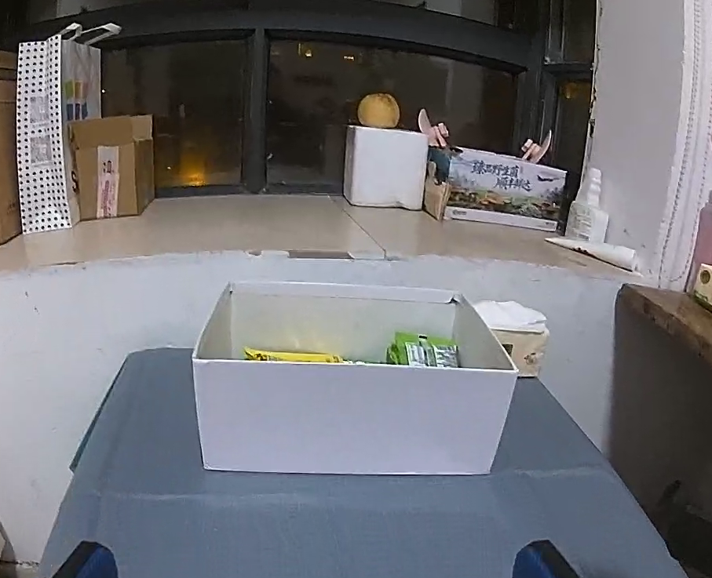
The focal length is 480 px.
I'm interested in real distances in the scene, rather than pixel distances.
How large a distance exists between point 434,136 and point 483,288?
537 mm

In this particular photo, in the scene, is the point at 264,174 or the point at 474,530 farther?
the point at 264,174

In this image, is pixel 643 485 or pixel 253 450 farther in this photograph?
pixel 643 485

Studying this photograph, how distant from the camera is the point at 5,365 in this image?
621 millimetres

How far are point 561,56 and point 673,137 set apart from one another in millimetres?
513

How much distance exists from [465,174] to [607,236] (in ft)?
1.101

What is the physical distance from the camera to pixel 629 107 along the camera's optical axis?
0.866 metres

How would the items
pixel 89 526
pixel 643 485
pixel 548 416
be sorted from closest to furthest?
pixel 89 526, pixel 548 416, pixel 643 485

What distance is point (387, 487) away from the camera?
419 mm

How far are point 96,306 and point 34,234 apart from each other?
0.326 m

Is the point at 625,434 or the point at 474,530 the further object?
the point at 625,434

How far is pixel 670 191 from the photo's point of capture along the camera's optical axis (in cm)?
78.0

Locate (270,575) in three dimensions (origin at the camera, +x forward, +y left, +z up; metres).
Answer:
(0.311, 0.063, -0.212)

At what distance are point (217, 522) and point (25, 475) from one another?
60.8 cm

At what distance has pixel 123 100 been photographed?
1040 mm

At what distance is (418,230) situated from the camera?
88.9cm

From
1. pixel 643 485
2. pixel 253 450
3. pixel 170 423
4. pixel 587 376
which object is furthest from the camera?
pixel 643 485

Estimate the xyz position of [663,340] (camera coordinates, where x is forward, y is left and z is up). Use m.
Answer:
(0.895, -0.668, -0.071)

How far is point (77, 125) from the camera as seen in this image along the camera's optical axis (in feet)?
2.644

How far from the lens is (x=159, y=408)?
505 millimetres

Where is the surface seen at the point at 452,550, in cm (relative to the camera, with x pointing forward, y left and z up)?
(35.1, -8.4, -21.2)

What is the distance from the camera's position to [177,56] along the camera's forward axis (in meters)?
1.036

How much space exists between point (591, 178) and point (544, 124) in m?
0.323
